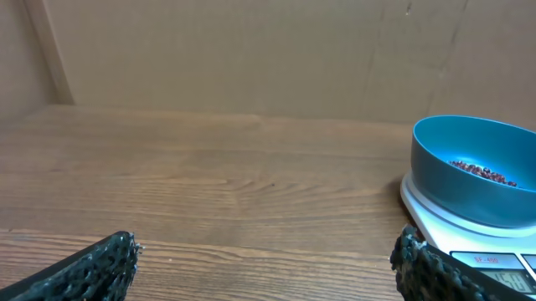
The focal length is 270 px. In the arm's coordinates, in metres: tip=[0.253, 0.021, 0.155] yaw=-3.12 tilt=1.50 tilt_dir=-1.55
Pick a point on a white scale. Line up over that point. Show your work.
White scale: pixel (496, 250)
Spot straight below the gripper: below the image
Offset right in the image: about 0.242 m
Offset up in the image: about 0.124 m
Image right, in the arm's axes = (cos(yaw), sin(yaw)) = (cos(-3.12), sin(-3.12)) = (-1.000, -0.022)
Image up, in the arm's axes = (-sin(yaw), cos(yaw)) = (0.022, -1.000)
Move = offset right * image right + offset up * image up = 0.242 * (-1.000, -0.022) + 0.124 * (0.022, -1.000) = (-0.239, -0.129) m
New position = tip + move = (0.253, 0.021) + (-0.239, -0.129) = (0.014, -0.108) m
Length of the move = sqrt((-0.239)^2 + (-0.129)^2) = 0.272 m
Already lined up (within 0.02 m)? 0.272 >= 0.02, so no
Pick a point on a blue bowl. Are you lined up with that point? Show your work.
Blue bowl: pixel (481, 141)
Spot straight below the gripper: below the image
Offset right in the image: about 0.298 m
Offset up in the image: about 0.264 m
Image right, in the arm's axes = (cos(yaw), sin(yaw)) = (cos(-3.12), sin(-3.12)) = (-1.000, -0.022)
Image up, in the arm's axes = (-sin(yaw), cos(yaw)) = (0.022, -1.000)
Move = offset right * image right + offset up * image up = 0.298 * (-1.000, -0.022) + 0.264 * (0.022, -1.000) = (-0.292, -0.271) m
New position = tip + move = (0.253, 0.021) + (-0.292, -0.271) = (-0.039, -0.250) m
Length of the move = sqrt((-0.292)^2 + (-0.271)^2) = 0.398 m
Lined up (within 0.02 m)? 0.398 >= 0.02, so no
